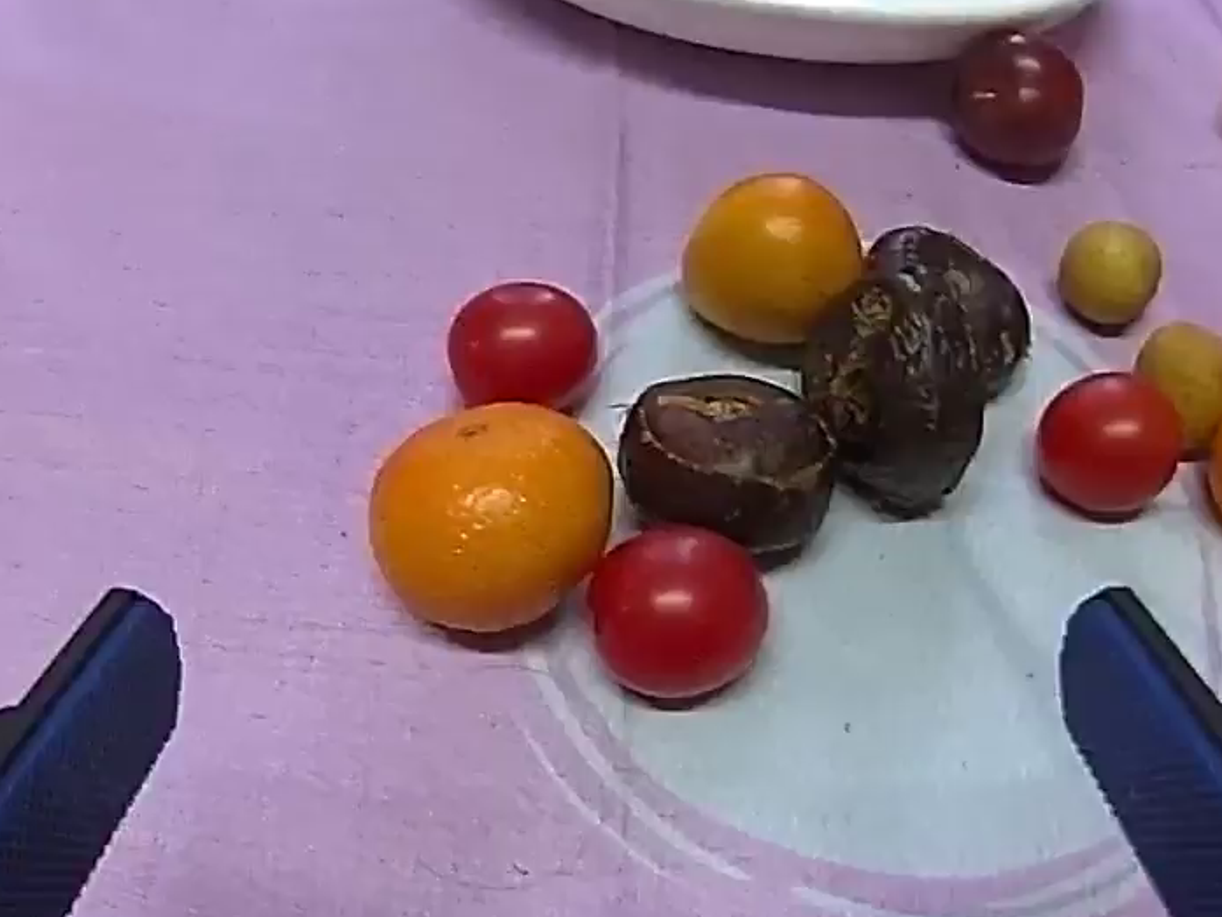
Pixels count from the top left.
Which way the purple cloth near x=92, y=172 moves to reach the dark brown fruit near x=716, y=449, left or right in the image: right.
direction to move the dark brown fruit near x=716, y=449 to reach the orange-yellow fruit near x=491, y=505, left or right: left
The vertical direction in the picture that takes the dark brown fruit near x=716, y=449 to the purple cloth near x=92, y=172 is up.
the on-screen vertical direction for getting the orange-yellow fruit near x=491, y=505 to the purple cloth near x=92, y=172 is up
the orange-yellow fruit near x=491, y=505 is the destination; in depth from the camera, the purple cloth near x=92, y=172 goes closer
